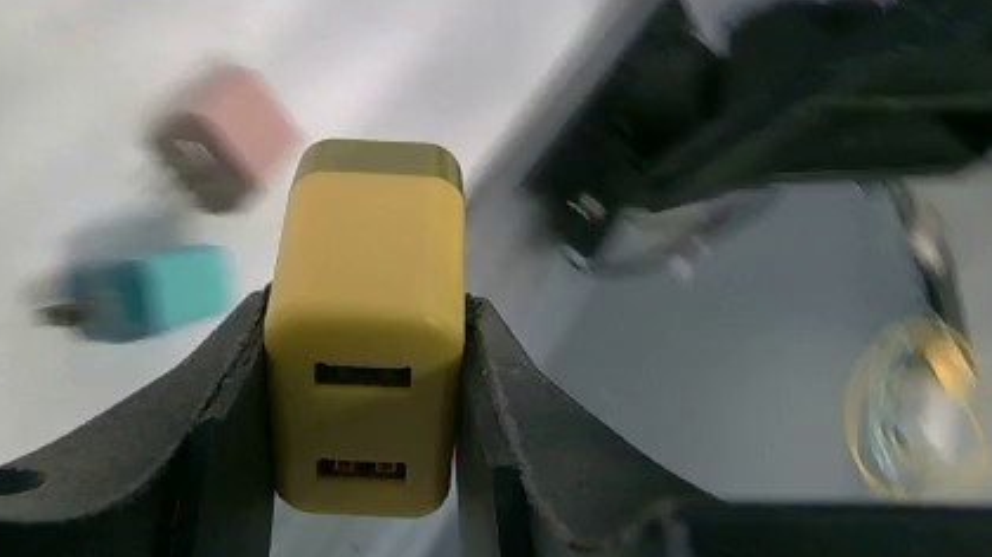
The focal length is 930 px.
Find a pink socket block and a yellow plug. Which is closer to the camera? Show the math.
Pink socket block: pixel (223, 138), depth ~ 34.7 cm
Yellow plug: pixel (364, 298), depth ~ 12.1 cm
Comparison: 12.1 < 34.7
Closer: yellow plug
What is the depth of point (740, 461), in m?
0.644
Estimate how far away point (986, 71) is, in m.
0.166
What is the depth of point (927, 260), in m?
0.892
